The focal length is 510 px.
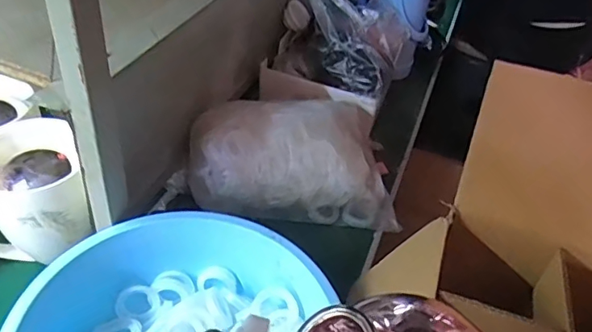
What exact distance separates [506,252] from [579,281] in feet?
0.271

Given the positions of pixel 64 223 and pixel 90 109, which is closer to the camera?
pixel 90 109

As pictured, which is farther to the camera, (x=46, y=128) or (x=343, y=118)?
(x=343, y=118)

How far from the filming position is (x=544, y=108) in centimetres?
61.1

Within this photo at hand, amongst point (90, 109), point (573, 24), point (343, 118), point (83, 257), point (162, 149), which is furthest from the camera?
point (573, 24)

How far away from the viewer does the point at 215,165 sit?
785 mm

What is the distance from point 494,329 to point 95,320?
18.34 inches

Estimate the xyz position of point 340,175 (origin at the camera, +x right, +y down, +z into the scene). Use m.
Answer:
(0.072, 0.015, 0.832)

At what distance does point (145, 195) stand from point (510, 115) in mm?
505

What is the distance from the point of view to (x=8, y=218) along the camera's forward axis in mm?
666

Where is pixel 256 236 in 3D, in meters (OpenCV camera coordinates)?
(-0.051, 0.092, 0.670)

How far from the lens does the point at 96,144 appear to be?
22.34 inches

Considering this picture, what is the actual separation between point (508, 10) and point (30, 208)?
51.98 inches

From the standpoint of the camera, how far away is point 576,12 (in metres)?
1.374

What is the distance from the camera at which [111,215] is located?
63.7 cm

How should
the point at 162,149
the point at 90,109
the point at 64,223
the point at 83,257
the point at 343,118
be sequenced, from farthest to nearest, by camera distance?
the point at 343,118 > the point at 162,149 > the point at 64,223 > the point at 83,257 > the point at 90,109

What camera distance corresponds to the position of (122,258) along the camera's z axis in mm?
654

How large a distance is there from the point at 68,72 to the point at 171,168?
324 millimetres

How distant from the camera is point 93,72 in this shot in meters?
0.516

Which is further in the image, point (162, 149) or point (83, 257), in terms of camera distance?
point (162, 149)

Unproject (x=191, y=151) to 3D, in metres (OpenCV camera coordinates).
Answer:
(-0.171, -0.023, 0.844)

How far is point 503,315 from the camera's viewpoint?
20.27 inches

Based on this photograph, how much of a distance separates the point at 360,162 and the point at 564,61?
3.169ft
